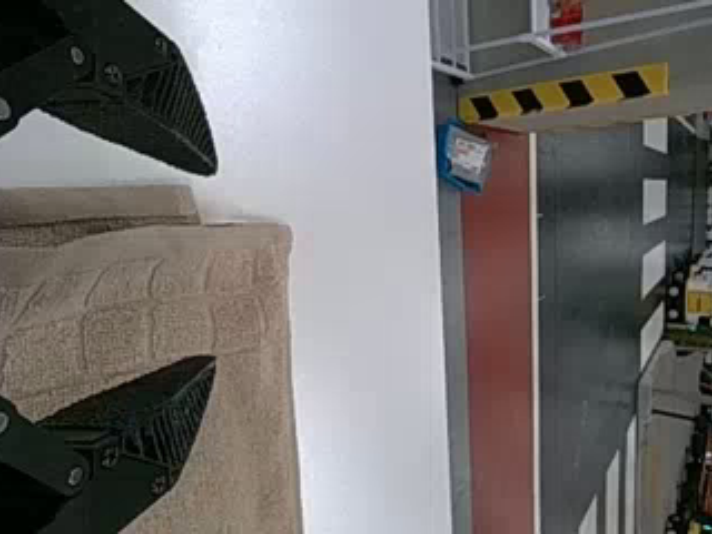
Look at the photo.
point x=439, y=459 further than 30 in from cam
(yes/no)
No.
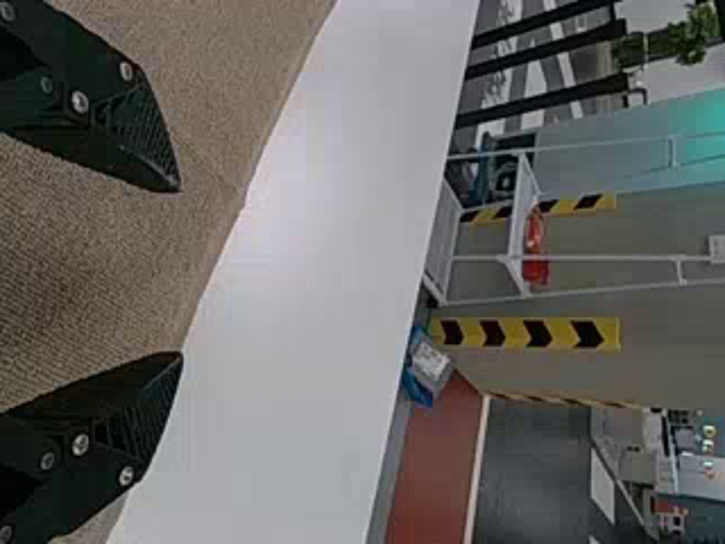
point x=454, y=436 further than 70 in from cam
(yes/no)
Yes.
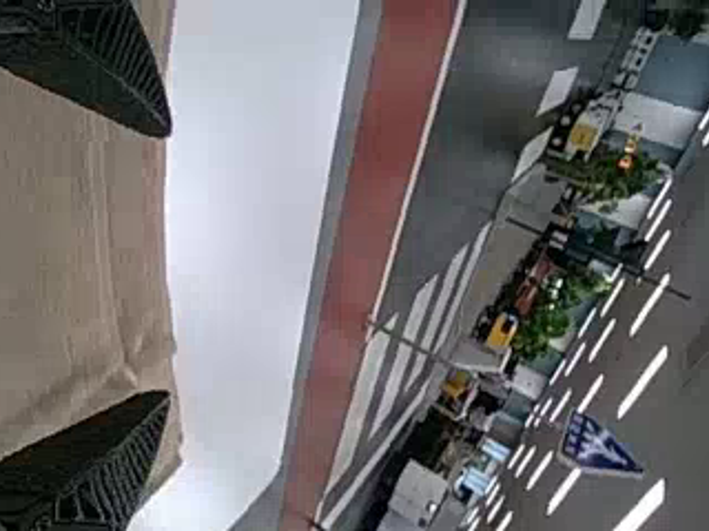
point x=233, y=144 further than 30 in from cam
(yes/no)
No.
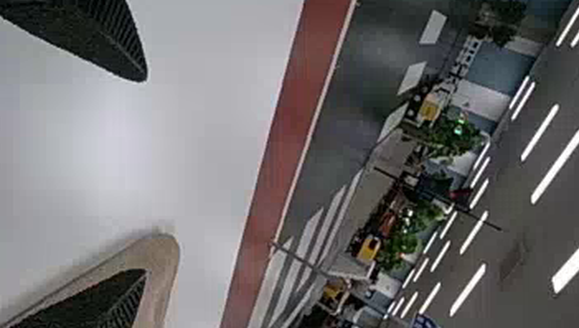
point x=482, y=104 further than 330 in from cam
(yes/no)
Yes.
